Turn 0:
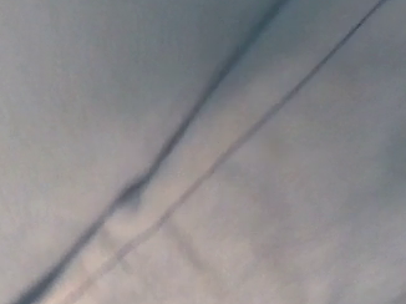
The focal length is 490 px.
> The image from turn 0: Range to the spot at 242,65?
134 mm
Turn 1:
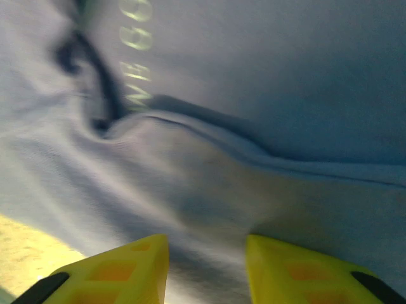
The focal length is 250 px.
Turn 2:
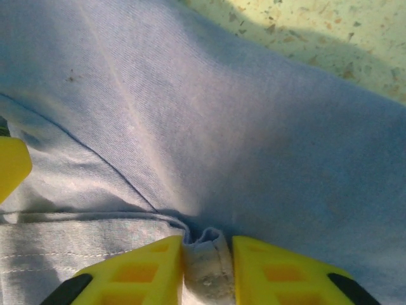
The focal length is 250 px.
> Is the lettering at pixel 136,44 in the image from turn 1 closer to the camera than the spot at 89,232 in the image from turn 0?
Yes
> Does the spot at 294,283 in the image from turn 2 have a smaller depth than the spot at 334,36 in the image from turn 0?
Yes
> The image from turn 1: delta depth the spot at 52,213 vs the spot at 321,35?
82 mm
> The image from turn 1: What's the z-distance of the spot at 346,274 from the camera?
61 mm
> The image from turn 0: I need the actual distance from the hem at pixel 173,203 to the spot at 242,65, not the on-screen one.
47 mm
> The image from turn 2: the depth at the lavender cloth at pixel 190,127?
88 mm
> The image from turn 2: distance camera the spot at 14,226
126 mm
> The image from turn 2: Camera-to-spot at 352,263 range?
84 mm
